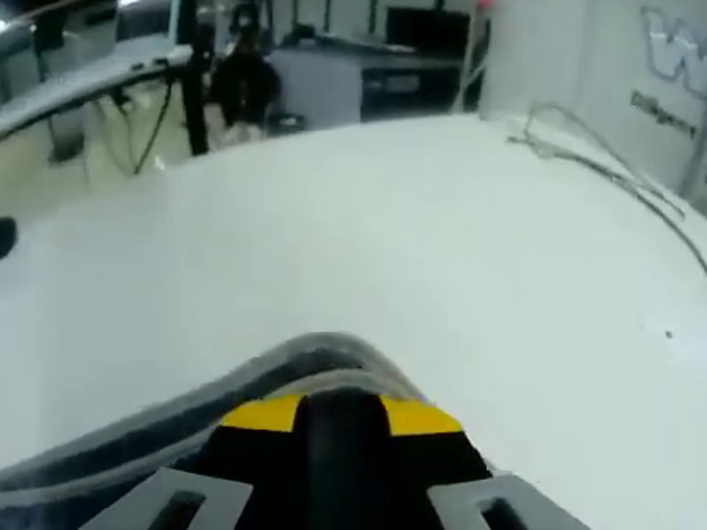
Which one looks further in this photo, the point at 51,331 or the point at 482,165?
the point at 482,165

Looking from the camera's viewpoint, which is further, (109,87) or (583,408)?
(109,87)

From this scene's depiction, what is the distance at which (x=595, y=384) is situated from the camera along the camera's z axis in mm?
162

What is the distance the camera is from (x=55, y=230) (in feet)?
0.751

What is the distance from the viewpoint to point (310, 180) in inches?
12.87

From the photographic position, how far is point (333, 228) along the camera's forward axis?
0.867ft

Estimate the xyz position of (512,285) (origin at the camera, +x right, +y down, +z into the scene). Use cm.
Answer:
(11.8, 1.6, 22.9)

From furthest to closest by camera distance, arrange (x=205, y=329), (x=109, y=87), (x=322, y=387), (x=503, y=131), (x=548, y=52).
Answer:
(x=548, y=52) > (x=503, y=131) > (x=109, y=87) > (x=205, y=329) > (x=322, y=387)

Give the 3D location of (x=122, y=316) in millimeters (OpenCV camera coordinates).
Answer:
(-145, 35, 173)

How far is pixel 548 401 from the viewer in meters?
0.156

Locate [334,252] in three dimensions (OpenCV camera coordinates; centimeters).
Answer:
(-1.4, -0.9, 24.1)

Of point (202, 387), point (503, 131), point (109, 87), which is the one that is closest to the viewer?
point (202, 387)

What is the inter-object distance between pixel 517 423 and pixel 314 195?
247mm

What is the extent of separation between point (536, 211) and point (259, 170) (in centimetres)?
30.3

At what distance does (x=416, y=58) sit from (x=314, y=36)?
780 millimetres

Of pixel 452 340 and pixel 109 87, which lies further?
pixel 109 87

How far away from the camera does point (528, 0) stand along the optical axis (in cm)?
149.8

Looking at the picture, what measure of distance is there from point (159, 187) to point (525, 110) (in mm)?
2429

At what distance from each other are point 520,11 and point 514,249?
2.402 meters

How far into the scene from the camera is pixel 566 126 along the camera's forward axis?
1.803m

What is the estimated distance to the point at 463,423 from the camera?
5.81 inches

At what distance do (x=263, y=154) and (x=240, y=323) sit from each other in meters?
0.250

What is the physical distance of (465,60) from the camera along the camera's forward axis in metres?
2.000
